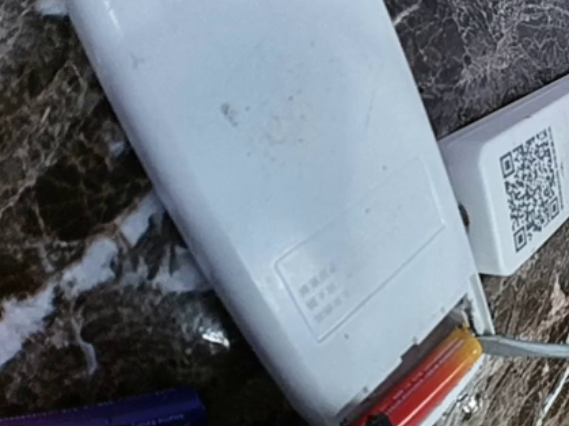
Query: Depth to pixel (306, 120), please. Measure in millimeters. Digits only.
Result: 74
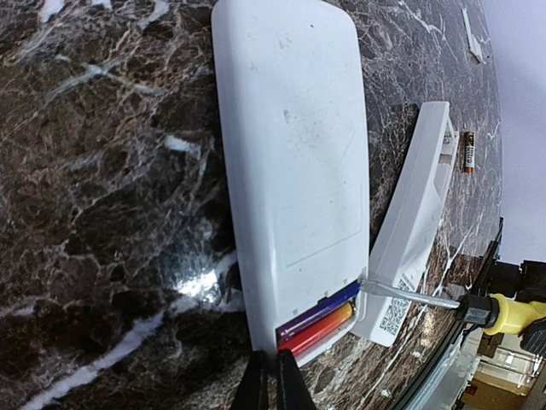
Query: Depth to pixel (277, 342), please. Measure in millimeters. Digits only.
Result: 88
